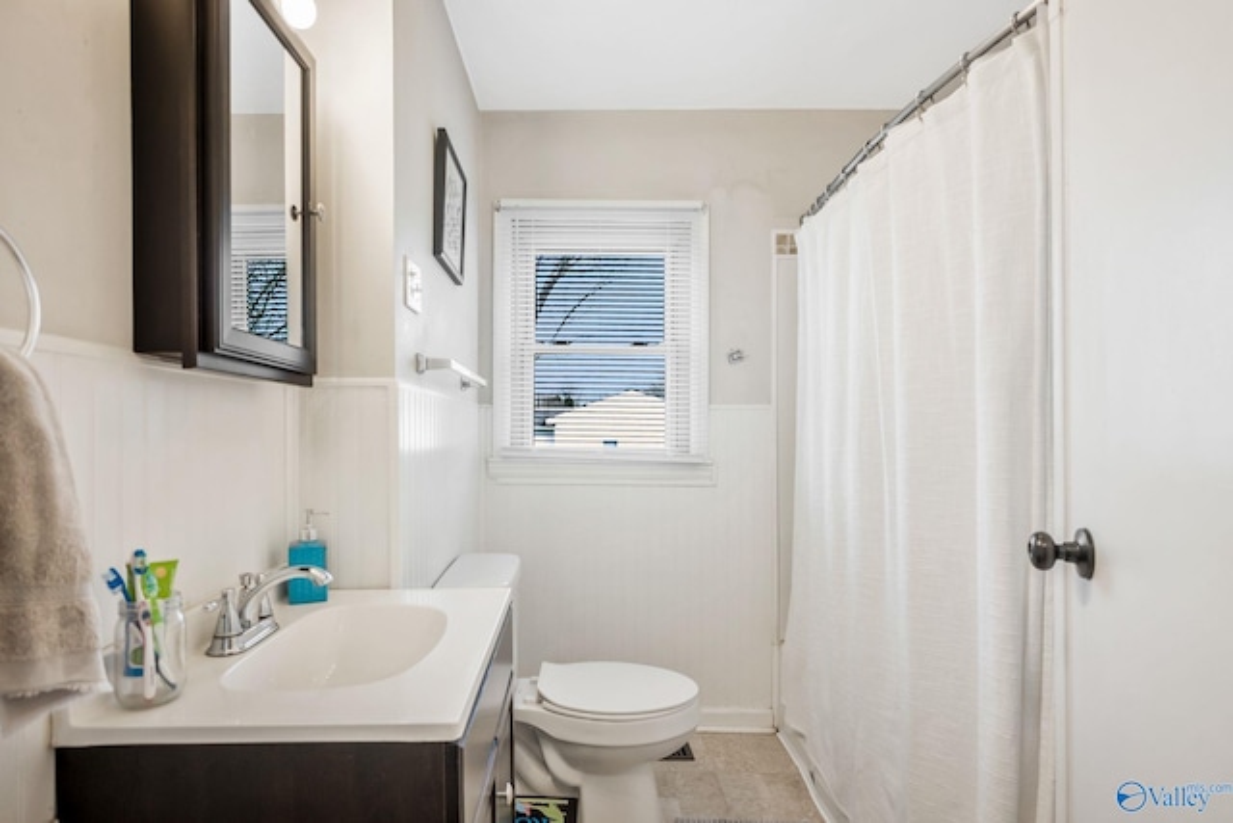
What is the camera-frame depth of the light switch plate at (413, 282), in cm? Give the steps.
Edge pixels: (413, 260), (412, 312)
Actual size across the line of sight ≈ 12.5 cm
Size in pixels = √((413 − 412)² + (312 − 260)²) = 52 px
Focal length ≈ 630 px
Distance = focal length × actual size ÷ size in pixels = 630 × 12.5 ÷ 52 = 151.4 cm
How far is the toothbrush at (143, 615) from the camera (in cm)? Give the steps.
Edge pixels: (139, 549), (153, 698)
Actual size across the line of sight ≈ 18.5 cm
Size in pixels = √((153 − 139)² + (698 − 549)²) = 150 px
Distance = focal length × actual size ÷ size in pixels = 630 × 18.5 ÷ 150 = 77.7 cm
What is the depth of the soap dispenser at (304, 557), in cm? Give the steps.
Edge pixels: (306, 511), (307, 604)
Actual size across the line of sight ≈ 19.0 cm
Size in pixels = √((307 − 306)² + (604 − 511)²) = 93 px
Distance = focal length × actual size ÷ size in pixels = 630 × 19.0 ÷ 93 = 128.7 cm
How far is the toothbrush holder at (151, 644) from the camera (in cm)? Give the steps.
Edge pixels: (149, 604), (149, 708)
Actual size across the line of sight ≈ 12.8 cm
Size in pixels = 708 − 604 = 104 px
Distance = focal length × actual size ÷ size in pixels = 630 × 12.8 ÷ 104 = 77.5 cm
